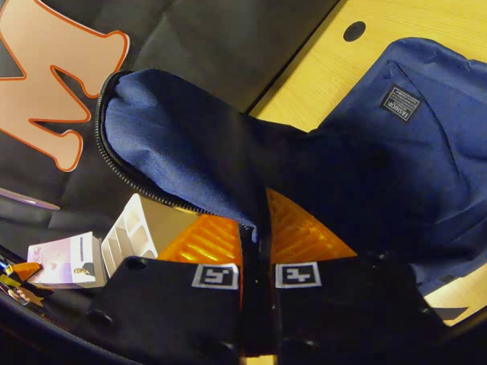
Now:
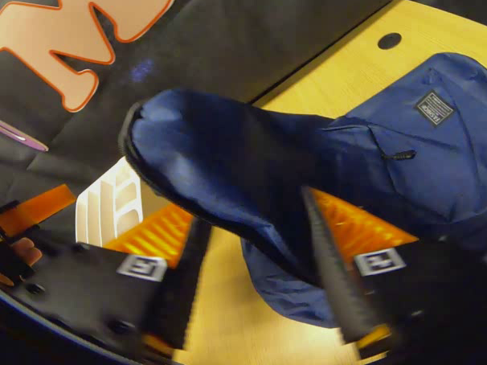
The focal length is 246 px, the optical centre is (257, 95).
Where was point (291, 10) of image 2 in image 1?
[247, 26]
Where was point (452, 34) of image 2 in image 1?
[415, 9]
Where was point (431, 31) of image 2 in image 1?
[393, 11]
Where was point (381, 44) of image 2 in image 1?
[347, 37]
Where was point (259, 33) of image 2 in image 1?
[223, 57]
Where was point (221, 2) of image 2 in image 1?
[175, 35]
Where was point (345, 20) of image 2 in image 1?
[305, 22]
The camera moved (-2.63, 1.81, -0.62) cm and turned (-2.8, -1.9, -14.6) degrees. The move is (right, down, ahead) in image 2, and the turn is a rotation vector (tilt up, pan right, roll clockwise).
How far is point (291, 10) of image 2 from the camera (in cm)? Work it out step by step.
Same point in image 1: (247, 26)
Lens distortion: too large to triangulate
Depth: about 39.1 cm
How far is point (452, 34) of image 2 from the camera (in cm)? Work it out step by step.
Same point in image 1: (415, 9)
Lens distortion: too large to triangulate
Depth: about 29.6 cm
